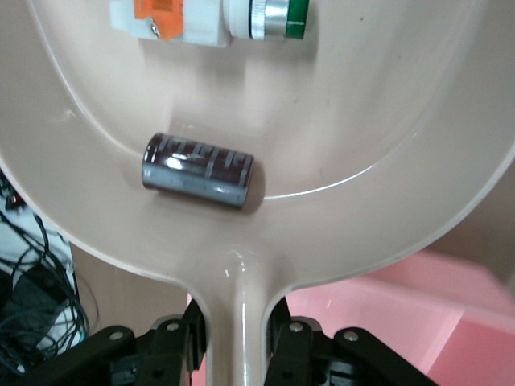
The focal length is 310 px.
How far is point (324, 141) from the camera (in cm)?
15.4
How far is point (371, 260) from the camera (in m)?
0.12
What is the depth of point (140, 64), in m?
0.15
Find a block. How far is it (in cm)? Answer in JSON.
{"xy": [209, 16], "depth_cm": 12.9}
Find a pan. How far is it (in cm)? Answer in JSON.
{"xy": [362, 104], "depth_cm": 14.6}
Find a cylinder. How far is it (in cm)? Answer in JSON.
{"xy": [198, 170], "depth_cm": 14.9}
